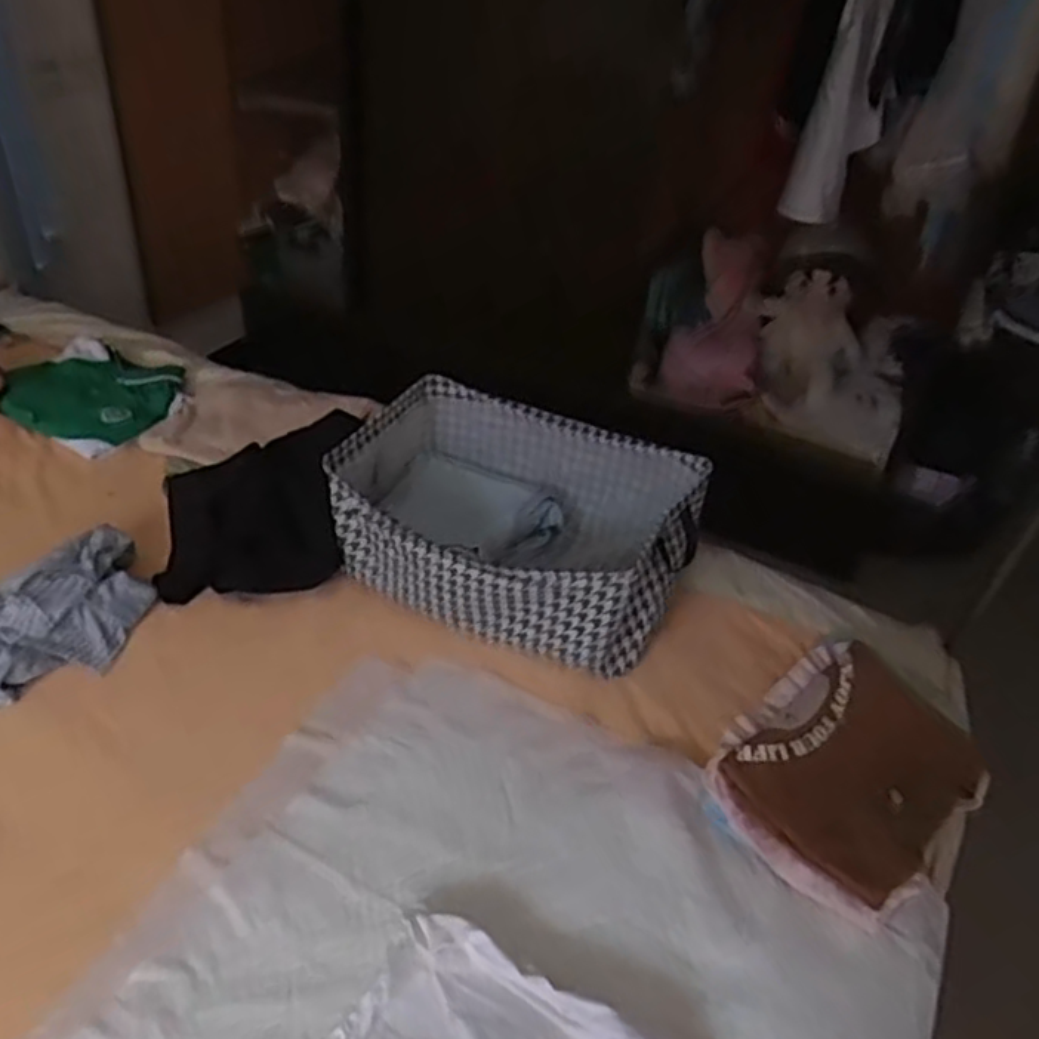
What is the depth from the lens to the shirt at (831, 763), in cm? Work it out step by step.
Opposite edges: (735, 720), (923, 880)
Actual size parallel to the image plane: about 29.9 cm
Size in the image = sqrt((923 - 735)^2 + (880 - 720)^2) = 247 px
Focal length: about 920 px
Depth = focal length * actual size / size in the image = 920 * 29.9 / 247 = 111.4 cm
